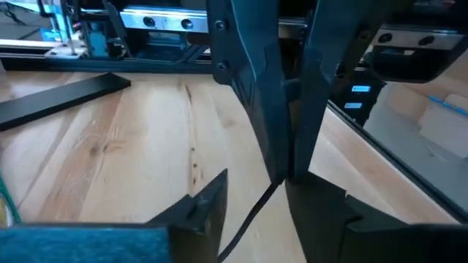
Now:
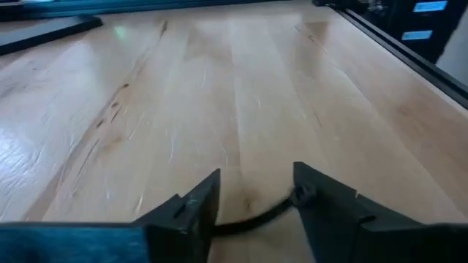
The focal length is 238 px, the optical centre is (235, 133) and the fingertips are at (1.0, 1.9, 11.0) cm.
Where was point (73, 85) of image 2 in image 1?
[148, 146]
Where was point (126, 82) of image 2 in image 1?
[191, 146]
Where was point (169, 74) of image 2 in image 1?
[220, 139]
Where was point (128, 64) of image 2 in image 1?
[181, 129]
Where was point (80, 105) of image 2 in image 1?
[168, 165]
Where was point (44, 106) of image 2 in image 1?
[137, 165]
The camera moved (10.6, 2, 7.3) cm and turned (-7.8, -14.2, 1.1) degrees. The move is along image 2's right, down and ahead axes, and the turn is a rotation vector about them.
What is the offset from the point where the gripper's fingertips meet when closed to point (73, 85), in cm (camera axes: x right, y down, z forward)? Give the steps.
In image 1: (148, 146)
Lens distortion: small
Corrected for the turn = (148, 146) rotated by (7.8, 14.2, -1.1) degrees = (210, 115)
Shift in x = 210 - 73 = 137 px
Pixels from centre = 210 - 235 = -25 px
Depth = (focal length * move right - pixels from centre * move ahead) / shift = (238 * 10.6 - (-25) * 7.3) / 137 = (2522.8 - (-182.5)) / 137 = 2705.3 / 137 = 19.7 cm
Right of the camera ~ -13.6 cm
Down from the camera ~ -4.1 cm
From the fingertips = (right, down, depth) - fingertips = (-13.6, -4.1, 19.7) - (1.0, 1.9, 11.0) = (-14.6, -6.0, 8.7) cm
Between the fingers? no
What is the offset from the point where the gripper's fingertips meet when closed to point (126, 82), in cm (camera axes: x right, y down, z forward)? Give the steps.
In image 1: (191, 146)
Lens distortion: small
Corrected for the turn = (191, 146) rotated by (7.8, 14.2, -1.1) degrees = (251, 114)
Shift in x = 251 - 126 = 125 px
Pixels from centre = 251 - 235 = 16 px
Depth = (focal length * move right - pixels from centre * move ahead) / shift = (238 * 10.6 - 16 * 7.3) / 125 = (2522.8 - 116.8) / 125 = 2406 / 125 = 19.2 cm
Right of the camera = (x - centre x) * depth / focal length = (126 - 235) * 19.2 / 238 = -8.8 cm
Down from the camera = (y - centre y) * depth / focal length = (82 - 133) * 19.2 / 238 = -4.1 cm
From the fingertips = (right, down, depth) - fingertips = (-8.8, -4.1, 19.2) - (1.0, 1.9, 11.0) = (-9.8, -6.0, 8.2) cm
Between the fingers? no
